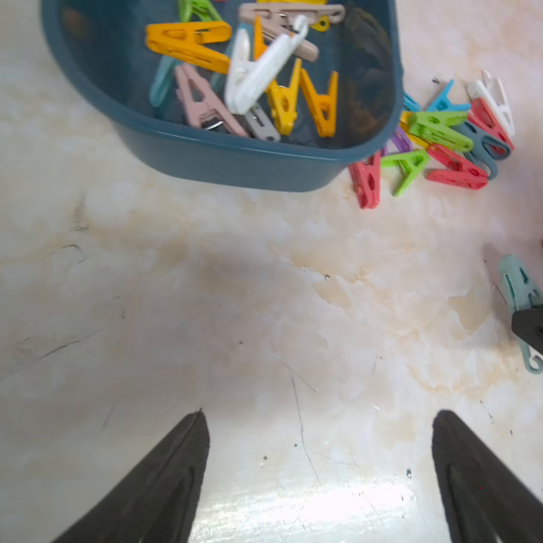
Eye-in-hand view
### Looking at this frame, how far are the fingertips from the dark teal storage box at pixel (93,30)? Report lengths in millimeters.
approximately 193 mm

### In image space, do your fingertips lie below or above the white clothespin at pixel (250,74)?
below

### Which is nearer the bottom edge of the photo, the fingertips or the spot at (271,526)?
the spot at (271,526)

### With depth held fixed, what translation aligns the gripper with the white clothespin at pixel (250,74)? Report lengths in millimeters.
left by 35 mm / up by 99 mm

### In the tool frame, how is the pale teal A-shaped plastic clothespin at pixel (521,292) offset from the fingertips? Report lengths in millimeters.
right by 151 mm / down by 29 mm / forward by 125 mm

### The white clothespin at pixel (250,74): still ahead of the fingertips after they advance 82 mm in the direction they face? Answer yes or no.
yes

